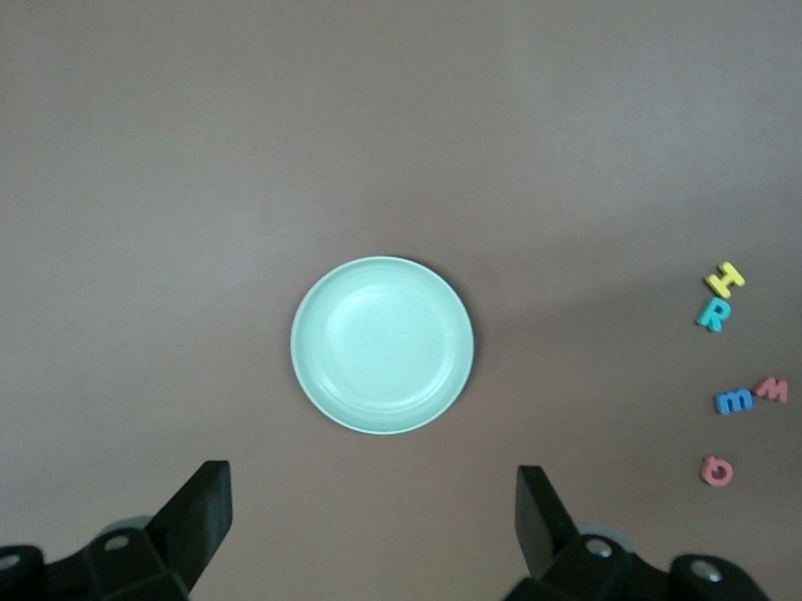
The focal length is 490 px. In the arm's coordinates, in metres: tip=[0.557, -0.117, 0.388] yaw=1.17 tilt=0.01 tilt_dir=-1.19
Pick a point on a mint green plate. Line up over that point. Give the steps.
Mint green plate: pixel (382, 334)
Spot straight below the gripper: (398, 328)
Offset right in the image ~ -0.018 m
Offset up in the image ~ -0.008 m
Image right, in the arm's axes = (cos(yaw), sin(yaw)) = (cos(1.17), sin(1.17)) = (0.390, 0.921)
Image up, in the arm's axes = (-sin(yaw), cos(yaw)) = (-0.921, 0.390)
Move = offset right * image right + offset up * image up = -0.018 * (0.390, 0.921) + (-0.008) * (-0.921, 0.390) = (0.000, -0.020) m
New position = tip + move = (0.557, -0.117) + (0.000, -0.020) = (0.557, -0.137) m
Length of the move = sqrt(0.000**2 + (-0.020)**2) = 0.02000 m
Lined up before moving (within 0.02 m)? 0.02000 >= 0.02, so no
